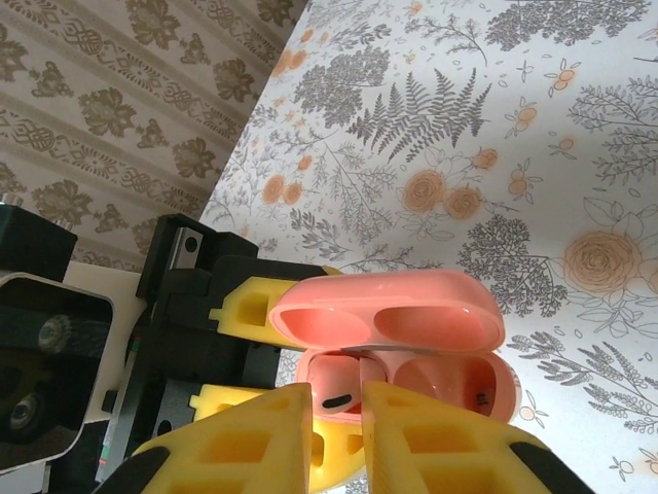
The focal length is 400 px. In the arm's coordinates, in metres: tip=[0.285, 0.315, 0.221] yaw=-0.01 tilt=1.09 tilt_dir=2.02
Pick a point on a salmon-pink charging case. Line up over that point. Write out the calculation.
Salmon-pink charging case: pixel (426, 328)
Where the gripper would land: (562, 428)
Offset right in the picture ~ 0.018 m (measured parallel to the ground, though from here the point appears left of the landing spot)
Offset up in the picture ~ 0.016 m
Picture right, in the arm's axes = (cos(yaw), sin(yaw)) = (cos(-0.01), sin(-0.01)) = (1.000, -0.010)
Picture up, in the arm's axes = (-sin(yaw), cos(yaw)) = (0.010, 1.000)
Move = offset right * picture right + offset up * picture up = 0.018 * (1.000, -0.010) + 0.016 * (0.010, 1.000) = (0.018, 0.016) m
Goal = tip + move = (0.285, 0.315) + (0.018, 0.016) = (0.303, 0.331) m
Length of the move = sqrt(0.018**2 + 0.016**2) = 0.024 m
Lined up already (within 0.02 m)? 0.024 >= 0.02, so no
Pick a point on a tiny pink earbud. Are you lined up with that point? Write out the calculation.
Tiny pink earbud: pixel (334, 375)
Where the gripper would land: (562, 428)
Offset right in the picture ~ -0.008 m
Offset up in the picture ~ 0.008 m
Picture right, in the arm's axes = (cos(yaw), sin(yaw)) = (cos(-0.01), sin(-0.01)) = (1.000, -0.010)
Picture up, in the arm's axes = (-sin(yaw), cos(yaw)) = (0.010, 1.000)
Move = offset right * picture right + offset up * picture up = -0.008 * (1.000, -0.010) + 0.008 * (0.010, 1.000) = (-0.008, 0.008) m
Goal = tip + move = (0.285, 0.315) + (-0.008, 0.008) = (0.277, 0.323) m
Length of the move = sqrt((-0.008)**2 + 0.008**2) = 0.011 m
Lined up (within 0.02 m)? 0.011 < 0.02, so yes
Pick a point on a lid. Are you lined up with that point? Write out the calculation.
Lid: pixel (385, 318)
Where the gripper would land: (562, 428)
Offset right in the picture ~ 0.011 m (measured parallel to the ground, though from here the point appears left of the landing spot)
Offset up in the picture ~ 0.019 m
Picture right, in the arm's axes = (cos(yaw), sin(yaw)) = (cos(-0.01), sin(-0.01)) = (1.000, -0.010)
Picture up, in the arm's axes = (-sin(yaw), cos(yaw)) = (0.010, 1.000)
Move = offset right * picture right + offset up * picture up = 0.011 * (1.000, -0.010) + 0.019 * (0.010, 1.000) = (0.011, 0.019) m
Goal = tip + move = (0.285, 0.315) + (0.011, 0.019) = (0.296, 0.334) m
Length of the move = sqrt(0.011**2 + 0.019**2) = 0.022 m
Lined up (within 0.02 m)? 0.022 >= 0.02, so no
